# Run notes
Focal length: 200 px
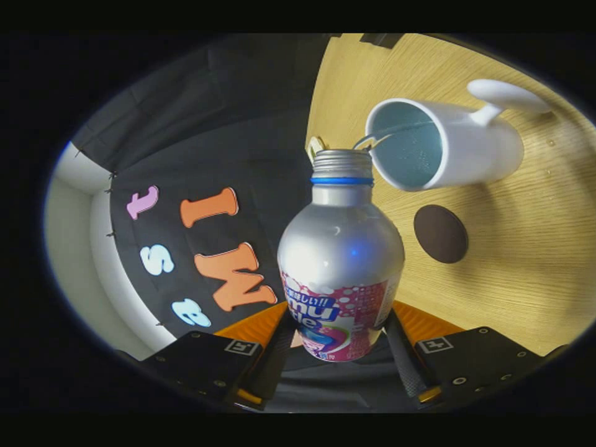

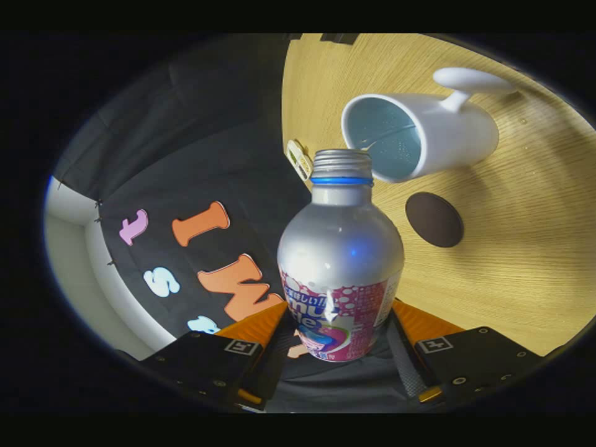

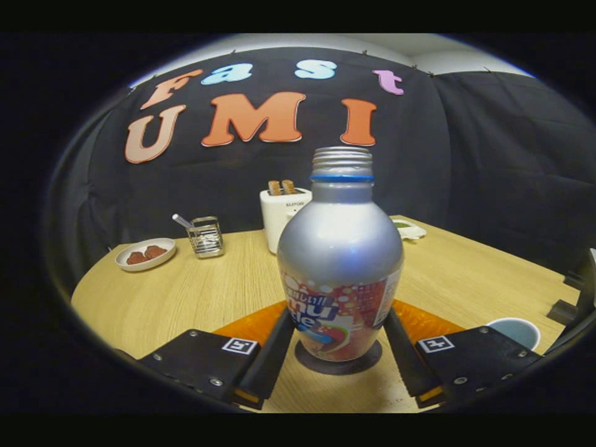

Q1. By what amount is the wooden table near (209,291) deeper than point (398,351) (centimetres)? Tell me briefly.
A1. About 21.6 cm.

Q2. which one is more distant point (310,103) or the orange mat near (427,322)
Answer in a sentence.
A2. Point (310,103) is further.

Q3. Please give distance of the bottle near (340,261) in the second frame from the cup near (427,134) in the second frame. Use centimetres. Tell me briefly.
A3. Roughly 7.5 cm in a straight line.

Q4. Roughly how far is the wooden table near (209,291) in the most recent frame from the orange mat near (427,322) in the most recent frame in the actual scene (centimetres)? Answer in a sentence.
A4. It's about 30.6 cm.

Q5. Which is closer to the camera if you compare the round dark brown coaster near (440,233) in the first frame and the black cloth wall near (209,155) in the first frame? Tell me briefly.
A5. The round dark brown coaster.

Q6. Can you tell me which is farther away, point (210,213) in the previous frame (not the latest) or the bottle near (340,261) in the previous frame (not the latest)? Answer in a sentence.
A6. Point (210,213) in the previous frame (not the latest) is the farther one.

